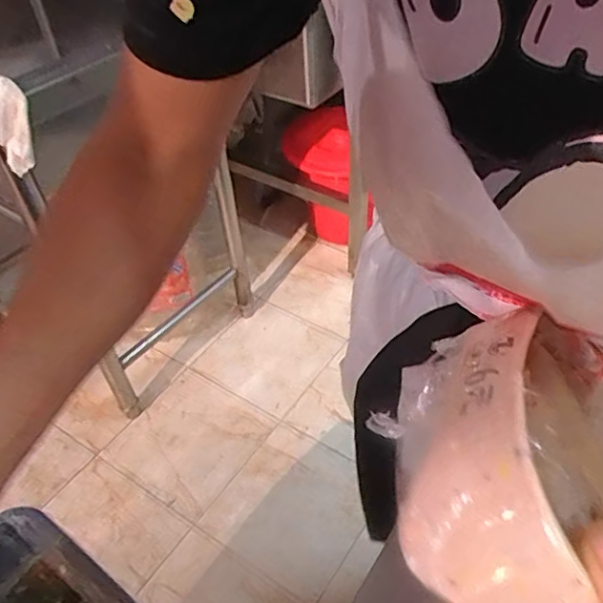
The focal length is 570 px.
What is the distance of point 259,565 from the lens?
111.4cm

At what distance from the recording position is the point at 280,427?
131.9cm

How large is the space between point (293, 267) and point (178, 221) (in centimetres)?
131.5

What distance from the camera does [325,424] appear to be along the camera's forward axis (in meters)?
1.317

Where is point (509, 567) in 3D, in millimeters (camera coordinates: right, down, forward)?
(58, 74, 155)

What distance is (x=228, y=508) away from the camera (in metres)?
1.188

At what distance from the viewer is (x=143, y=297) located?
13.59 inches

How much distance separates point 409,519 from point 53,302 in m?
0.228

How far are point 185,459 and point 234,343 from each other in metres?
0.349

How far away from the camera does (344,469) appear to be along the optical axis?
1221mm

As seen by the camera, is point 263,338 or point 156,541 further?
point 263,338

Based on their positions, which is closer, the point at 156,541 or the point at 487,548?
the point at 487,548

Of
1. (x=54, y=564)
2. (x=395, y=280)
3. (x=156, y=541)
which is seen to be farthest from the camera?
(x=156, y=541)

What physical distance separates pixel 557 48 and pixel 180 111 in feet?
0.619

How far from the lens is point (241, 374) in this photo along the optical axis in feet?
4.686

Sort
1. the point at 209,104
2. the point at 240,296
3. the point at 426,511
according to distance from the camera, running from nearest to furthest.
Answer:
1. the point at 426,511
2. the point at 209,104
3. the point at 240,296

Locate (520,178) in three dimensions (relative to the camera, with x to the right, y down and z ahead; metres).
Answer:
(0.069, -0.038, 0.178)

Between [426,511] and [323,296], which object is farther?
[323,296]

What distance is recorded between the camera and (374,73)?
0.621 feet

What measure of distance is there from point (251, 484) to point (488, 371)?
3.583 feet

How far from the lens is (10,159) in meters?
0.841

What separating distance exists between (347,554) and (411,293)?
2.969 ft

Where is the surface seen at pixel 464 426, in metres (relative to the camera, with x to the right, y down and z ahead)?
(0.054, 0.042, 0.188)
